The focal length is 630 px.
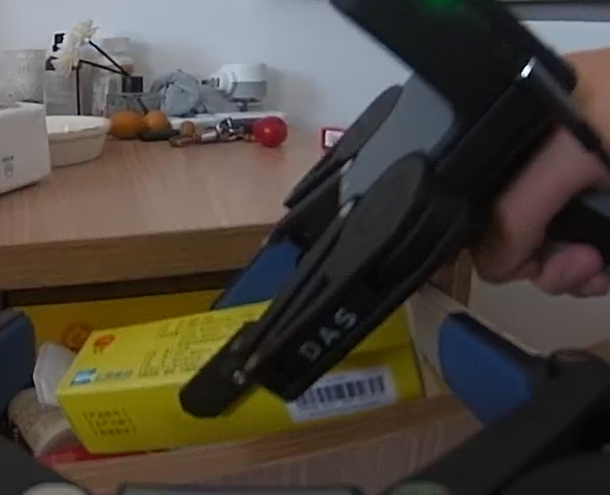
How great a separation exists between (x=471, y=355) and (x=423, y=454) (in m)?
0.11

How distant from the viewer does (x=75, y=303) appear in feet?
1.20

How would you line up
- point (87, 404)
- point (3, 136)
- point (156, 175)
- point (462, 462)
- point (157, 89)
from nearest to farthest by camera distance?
point (462, 462), point (87, 404), point (3, 136), point (156, 175), point (157, 89)

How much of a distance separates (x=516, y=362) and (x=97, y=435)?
0.695 ft

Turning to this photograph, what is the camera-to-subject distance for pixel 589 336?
76.1cm

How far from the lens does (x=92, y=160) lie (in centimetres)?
50.8

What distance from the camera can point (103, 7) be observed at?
68.6cm

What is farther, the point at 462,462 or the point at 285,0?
the point at 285,0

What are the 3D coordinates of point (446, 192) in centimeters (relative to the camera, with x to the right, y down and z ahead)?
(4.2, -1.6, 18.1)

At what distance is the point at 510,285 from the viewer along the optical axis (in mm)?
897

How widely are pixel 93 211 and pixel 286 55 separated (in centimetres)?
52.1

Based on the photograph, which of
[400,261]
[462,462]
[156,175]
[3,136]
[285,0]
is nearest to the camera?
[462,462]

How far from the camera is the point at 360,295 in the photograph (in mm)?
184

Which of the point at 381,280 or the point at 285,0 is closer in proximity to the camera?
the point at 381,280

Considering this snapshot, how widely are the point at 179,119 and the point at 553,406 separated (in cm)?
62.2

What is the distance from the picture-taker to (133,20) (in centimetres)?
70.8

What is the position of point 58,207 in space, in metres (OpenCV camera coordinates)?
(-0.151, -0.023, 0.362)

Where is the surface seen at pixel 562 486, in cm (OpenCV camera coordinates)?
(3.0, 2.8, 6.3)

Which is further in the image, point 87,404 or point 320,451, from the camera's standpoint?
point 87,404

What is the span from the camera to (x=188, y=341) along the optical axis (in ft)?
0.90

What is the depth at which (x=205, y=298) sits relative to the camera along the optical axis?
0.41m

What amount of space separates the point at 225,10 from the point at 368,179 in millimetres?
613

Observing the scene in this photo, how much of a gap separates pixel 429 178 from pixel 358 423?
3.53 inches
